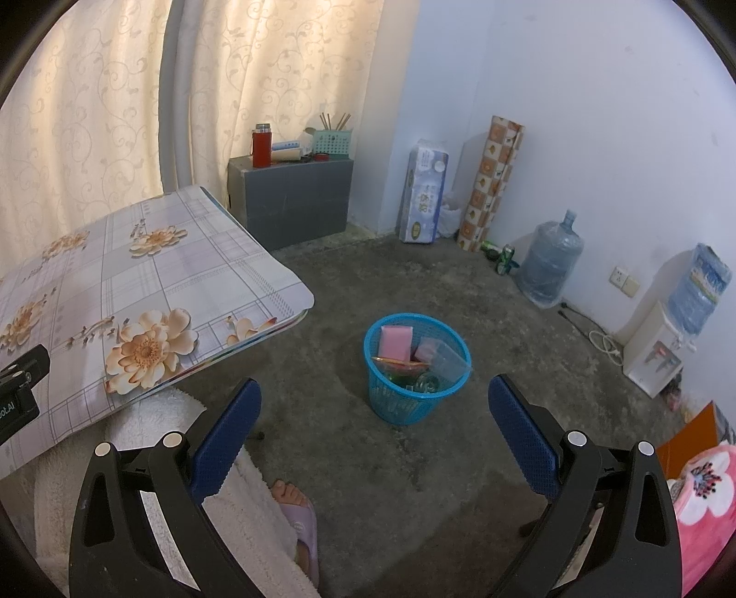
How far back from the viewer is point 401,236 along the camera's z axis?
144.1 centimetres

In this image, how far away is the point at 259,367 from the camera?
77.1 centimetres

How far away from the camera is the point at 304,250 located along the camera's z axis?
1264 mm

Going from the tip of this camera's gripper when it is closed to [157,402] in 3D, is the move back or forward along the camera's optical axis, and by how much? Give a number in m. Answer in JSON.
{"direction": "forward", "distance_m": 0.091}

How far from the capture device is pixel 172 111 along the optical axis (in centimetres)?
66.9

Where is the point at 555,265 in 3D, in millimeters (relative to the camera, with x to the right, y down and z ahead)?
(876, -178, 1190)

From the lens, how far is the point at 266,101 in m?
0.999

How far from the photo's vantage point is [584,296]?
127.4cm

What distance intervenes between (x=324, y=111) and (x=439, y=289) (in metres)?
1.086

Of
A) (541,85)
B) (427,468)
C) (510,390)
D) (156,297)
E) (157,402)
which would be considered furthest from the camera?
(541,85)

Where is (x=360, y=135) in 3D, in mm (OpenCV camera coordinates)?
(-85, -855, 1277)

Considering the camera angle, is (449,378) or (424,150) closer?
(449,378)

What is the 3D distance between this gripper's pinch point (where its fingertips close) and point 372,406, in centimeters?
65.6

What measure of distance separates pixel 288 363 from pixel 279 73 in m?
1.246

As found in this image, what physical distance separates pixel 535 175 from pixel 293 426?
5.031 feet

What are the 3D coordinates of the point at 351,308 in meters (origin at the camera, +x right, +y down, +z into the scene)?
(-0.093, 0.025, 1.034)

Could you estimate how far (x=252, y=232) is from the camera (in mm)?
1085

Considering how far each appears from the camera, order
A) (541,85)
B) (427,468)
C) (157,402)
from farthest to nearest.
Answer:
(541,85), (427,468), (157,402)

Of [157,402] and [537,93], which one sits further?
[537,93]

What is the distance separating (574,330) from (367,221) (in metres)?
1.239

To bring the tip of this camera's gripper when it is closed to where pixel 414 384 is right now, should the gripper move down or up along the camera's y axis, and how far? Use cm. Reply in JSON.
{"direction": "down", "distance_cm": 16.7}

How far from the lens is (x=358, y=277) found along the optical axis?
46.58 inches

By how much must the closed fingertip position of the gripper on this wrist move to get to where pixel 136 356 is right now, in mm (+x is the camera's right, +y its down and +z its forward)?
(-285, 28, 111)

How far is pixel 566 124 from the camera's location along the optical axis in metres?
0.967

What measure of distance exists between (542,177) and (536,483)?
155.3 centimetres

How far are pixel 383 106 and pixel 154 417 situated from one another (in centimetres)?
141.0

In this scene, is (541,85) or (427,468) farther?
(541,85)
